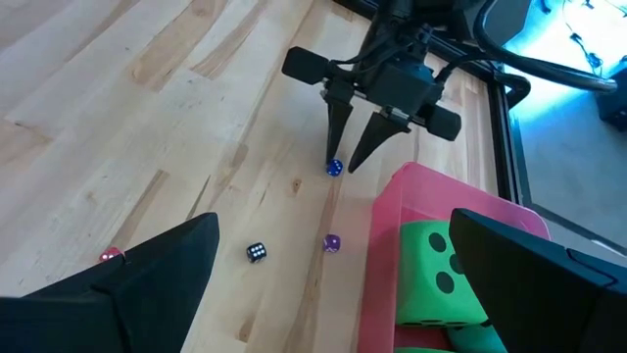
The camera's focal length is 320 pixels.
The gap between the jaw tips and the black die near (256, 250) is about 7.3 in.
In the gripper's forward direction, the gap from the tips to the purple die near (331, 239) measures 6.8 in.
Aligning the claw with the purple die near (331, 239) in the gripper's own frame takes 0.3 in to the right and 4.4 in down.
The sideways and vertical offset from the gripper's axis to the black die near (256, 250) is 2.3 in to the left and 4.0 in down.
